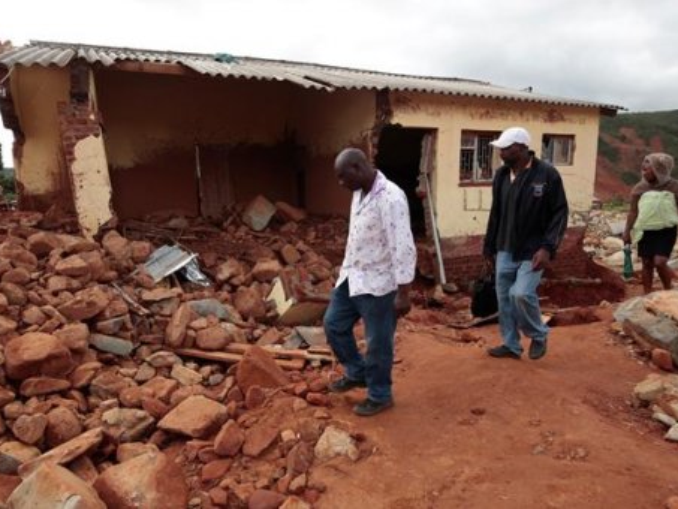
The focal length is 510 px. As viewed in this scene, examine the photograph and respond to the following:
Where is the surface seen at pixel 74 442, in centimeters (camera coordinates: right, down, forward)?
(-159, 113, 294)

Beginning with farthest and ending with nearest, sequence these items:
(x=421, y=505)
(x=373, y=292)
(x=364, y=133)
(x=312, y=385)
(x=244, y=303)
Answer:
(x=364, y=133) → (x=244, y=303) → (x=312, y=385) → (x=373, y=292) → (x=421, y=505)

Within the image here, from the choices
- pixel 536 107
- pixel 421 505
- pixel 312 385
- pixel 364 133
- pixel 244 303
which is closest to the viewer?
pixel 421 505

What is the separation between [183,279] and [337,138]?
163 inches

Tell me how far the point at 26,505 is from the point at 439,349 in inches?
130

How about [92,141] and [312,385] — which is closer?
[312,385]

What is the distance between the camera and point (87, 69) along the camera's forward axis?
19.2 ft

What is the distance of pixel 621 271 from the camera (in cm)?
1112

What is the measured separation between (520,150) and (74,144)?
195 inches

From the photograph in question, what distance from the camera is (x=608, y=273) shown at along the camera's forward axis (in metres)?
10.5

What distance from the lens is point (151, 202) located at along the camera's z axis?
8.55 m

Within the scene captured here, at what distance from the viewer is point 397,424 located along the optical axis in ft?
10.3

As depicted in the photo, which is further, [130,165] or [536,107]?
[536,107]

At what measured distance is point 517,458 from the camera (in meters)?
2.76

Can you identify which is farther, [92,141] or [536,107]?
[536,107]

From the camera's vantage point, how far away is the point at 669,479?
253 centimetres

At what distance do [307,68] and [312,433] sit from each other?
8.42 metres

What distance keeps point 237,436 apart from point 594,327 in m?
3.58

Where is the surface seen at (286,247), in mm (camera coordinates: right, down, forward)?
(-744, -94, 7086)

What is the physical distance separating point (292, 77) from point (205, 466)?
580 cm

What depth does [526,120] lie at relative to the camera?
9981 mm

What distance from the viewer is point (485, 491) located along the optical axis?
2.47 metres

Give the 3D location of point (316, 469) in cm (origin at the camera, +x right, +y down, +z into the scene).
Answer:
(-13, 115, 274)
